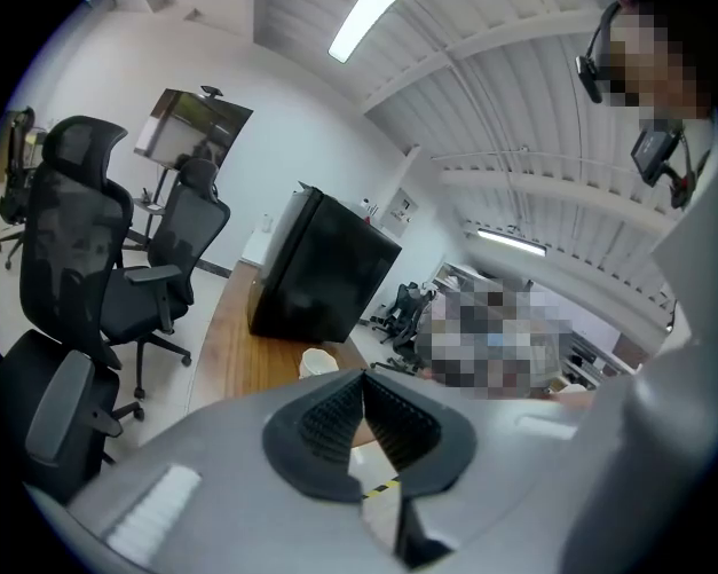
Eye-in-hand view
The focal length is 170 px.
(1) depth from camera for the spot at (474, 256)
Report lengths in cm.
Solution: about 366.7 centimetres
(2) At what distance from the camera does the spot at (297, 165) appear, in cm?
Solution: about 162.5 centimetres
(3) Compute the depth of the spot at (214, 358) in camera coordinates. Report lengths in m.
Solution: about 0.347 metres
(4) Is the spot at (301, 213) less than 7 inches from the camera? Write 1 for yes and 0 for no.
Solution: 0
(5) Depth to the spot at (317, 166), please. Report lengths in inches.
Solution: about 67.9 inches
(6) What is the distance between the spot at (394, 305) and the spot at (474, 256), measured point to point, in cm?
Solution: about 256.6 centimetres
